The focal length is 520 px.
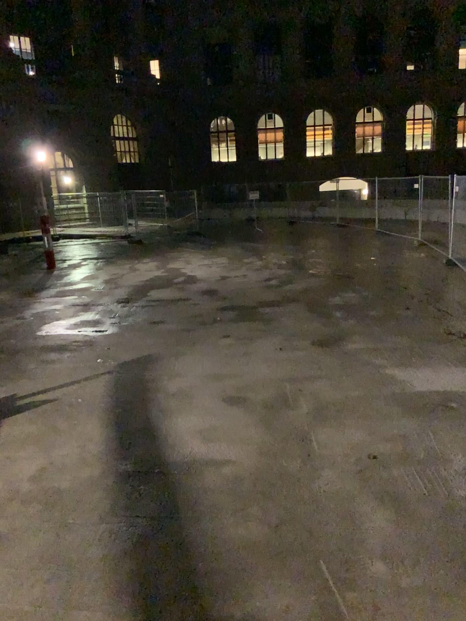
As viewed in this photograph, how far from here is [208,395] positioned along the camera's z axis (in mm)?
4977

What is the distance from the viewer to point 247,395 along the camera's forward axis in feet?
16.3

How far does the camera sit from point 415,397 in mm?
4672

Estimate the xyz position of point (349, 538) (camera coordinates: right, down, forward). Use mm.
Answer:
(689, 1378, 3021)

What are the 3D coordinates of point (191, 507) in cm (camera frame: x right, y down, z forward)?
(-26, 132, 336)

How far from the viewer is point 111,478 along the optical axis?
3.71 m

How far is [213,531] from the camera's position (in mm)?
3129

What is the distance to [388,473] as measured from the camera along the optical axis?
3.60 meters

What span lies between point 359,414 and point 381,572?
1749mm

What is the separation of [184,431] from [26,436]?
134 cm

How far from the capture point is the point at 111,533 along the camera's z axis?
10.4 feet

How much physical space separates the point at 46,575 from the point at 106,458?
113 centimetres

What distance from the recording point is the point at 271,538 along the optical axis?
3049mm

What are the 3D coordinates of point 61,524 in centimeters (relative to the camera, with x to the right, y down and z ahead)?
(-109, 140, 326)

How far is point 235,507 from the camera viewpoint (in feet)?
10.9

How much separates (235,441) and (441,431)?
1.64 meters
